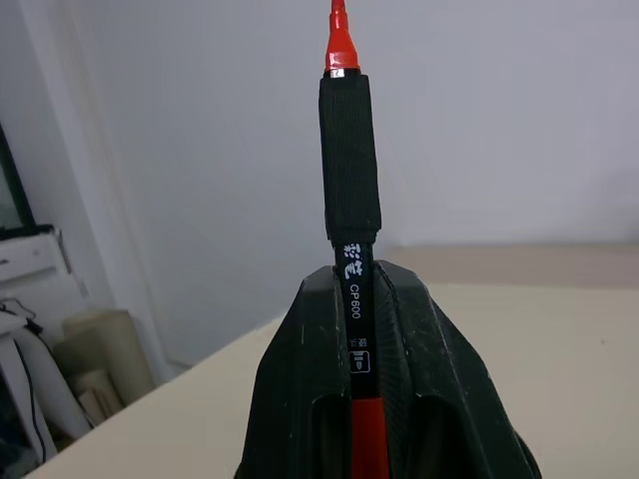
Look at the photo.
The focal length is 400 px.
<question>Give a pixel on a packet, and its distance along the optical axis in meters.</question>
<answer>The camera can't see the packet from here.</answer>
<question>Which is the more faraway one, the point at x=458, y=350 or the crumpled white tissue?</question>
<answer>The camera can't see the crumpled white tissue from here.</answer>
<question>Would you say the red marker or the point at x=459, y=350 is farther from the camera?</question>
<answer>That's the red marker.</answer>
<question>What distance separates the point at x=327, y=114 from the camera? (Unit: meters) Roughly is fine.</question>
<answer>Its depth is about 0.09 m.</answer>
